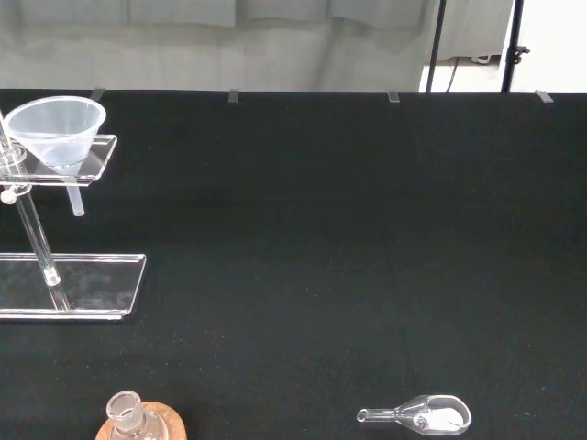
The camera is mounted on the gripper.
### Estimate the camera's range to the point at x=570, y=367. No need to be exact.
approximately 60 cm

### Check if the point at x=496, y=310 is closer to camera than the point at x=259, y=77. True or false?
true

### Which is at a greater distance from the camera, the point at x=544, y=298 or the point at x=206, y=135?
the point at x=206, y=135

